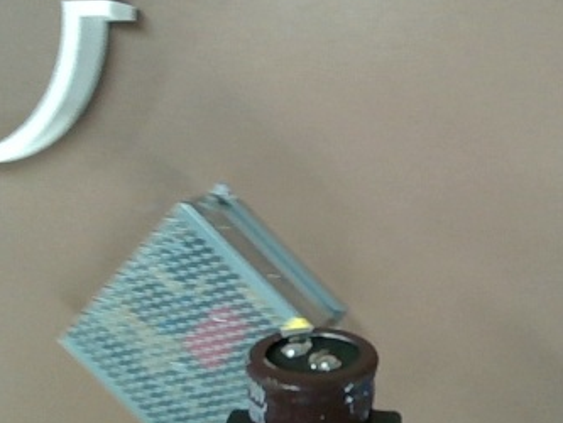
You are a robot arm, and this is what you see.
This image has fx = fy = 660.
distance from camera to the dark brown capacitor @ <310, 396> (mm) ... 135
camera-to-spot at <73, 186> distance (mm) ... 388
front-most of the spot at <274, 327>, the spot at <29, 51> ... spot at <274, 327>
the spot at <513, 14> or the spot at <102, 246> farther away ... spot at <102, 246>
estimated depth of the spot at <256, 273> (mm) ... 326
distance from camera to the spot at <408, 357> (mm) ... 350
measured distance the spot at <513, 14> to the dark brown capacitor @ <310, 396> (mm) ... 239
